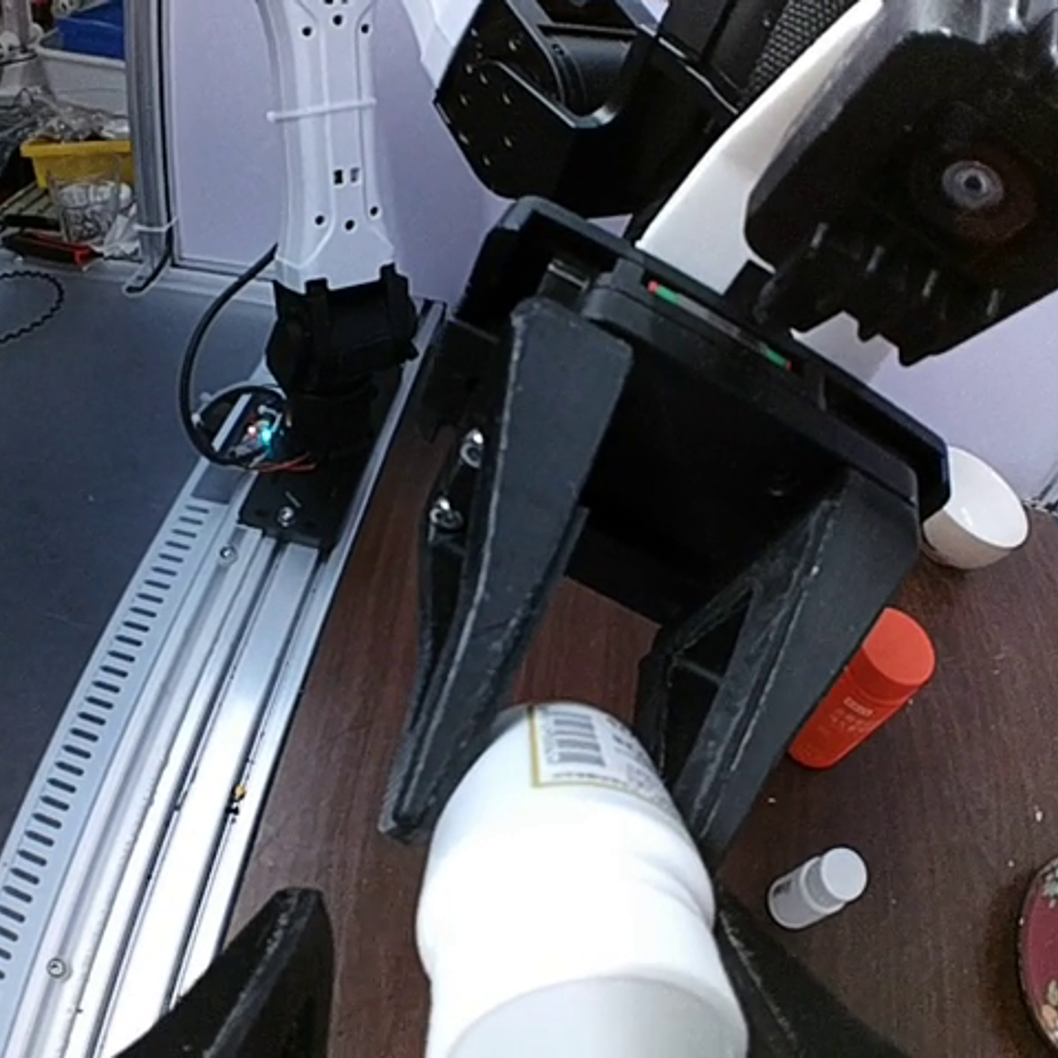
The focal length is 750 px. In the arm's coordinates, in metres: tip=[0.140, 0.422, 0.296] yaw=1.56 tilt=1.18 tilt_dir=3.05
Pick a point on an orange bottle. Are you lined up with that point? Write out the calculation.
Orange bottle: at (891, 662)
Spot straight below the gripper: (501, 923)
Offset right in the image ≈ 0.247 m
Offset up in the image ≈ 0.168 m
Image right, in the arm's axes = (cos(yaw), sin(yaw)) = (cos(1.56), sin(1.56)) = (0.011, 1.000)
Image up, in the arm's axes = (-sin(yaw), cos(yaw)) = (-1.000, 0.011)
Move = offset right × image right + offset up × image up = 0.247 × (0.011, 1.000) + 0.168 × (-1.000, 0.011) = (-0.165, 0.249) m
New position = tip + move = (0.140, 0.422) + (-0.165, 0.249) = (-0.025, 0.671) m
Length of the move = √((-0.165)² + 0.249²) = 0.299 m
Lined up (within 0.02 m)? 0.299 ≥ 0.02, so no
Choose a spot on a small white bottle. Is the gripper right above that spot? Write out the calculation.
Small white bottle: at (810, 893)
Spot straight below the gripper: (501, 923)
Offset right in the image ≈ 0.208 m
Offset up in the image ≈ 0.065 m
Image right, in the arm's axes = (cos(yaw), sin(yaw)) = (cos(1.56), sin(1.56)) = (0.011, 1.000)
Image up, in the arm's axes = (-sin(yaw), cos(yaw)) = (-1.000, 0.011)
Move = offset right × image right + offset up × image up = 0.208 × (0.011, 1.000) + 0.065 × (-1.000, 0.011) = (-0.063, 0.209) m
New position = tip + move = (0.140, 0.422) + (-0.063, 0.209) = (0.077, 0.631) m
Length of the move = √((-0.063)² + 0.209²) = 0.218 m
Lined up (within 0.02 m)? 0.218 ≥ 0.02, so no
